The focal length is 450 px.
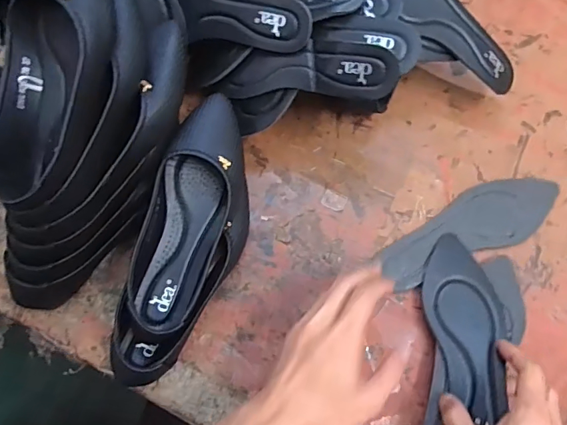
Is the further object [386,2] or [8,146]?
[386,2]

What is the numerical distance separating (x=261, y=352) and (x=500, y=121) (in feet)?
1.325

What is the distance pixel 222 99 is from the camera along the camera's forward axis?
0.463 metres

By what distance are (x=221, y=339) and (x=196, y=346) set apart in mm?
27

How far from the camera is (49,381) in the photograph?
3.900ft

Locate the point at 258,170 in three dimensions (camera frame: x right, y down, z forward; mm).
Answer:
(-30, -50, 533)

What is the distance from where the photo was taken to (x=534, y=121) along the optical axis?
0.578 m

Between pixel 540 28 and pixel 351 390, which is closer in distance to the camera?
pixel 351 390

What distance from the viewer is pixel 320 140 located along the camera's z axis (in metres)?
0.549

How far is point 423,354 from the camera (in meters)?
0.479

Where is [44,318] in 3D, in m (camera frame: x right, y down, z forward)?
(-0.245, 0.109, 0.461)

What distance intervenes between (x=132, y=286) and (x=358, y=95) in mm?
277

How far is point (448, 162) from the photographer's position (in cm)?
55.0

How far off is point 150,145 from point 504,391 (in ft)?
1.321

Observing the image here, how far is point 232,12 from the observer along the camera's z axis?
0.467 m

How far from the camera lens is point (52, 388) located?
1193 millimetres

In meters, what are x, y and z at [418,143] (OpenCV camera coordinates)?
(0.163, -0.084, 0.558)

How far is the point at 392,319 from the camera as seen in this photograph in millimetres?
492

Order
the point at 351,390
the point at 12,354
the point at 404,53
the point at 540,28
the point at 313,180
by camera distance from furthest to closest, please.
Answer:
the point at 12,354, the point at 540,28, the point at 313,180, the point at 404,53, the point at 351,390

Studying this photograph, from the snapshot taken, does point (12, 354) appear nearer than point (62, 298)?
No

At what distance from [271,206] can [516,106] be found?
0.339 metres

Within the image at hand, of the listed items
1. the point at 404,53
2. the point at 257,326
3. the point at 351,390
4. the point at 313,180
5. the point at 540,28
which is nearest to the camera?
the point at 351,390

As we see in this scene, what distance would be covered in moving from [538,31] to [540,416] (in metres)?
0.500
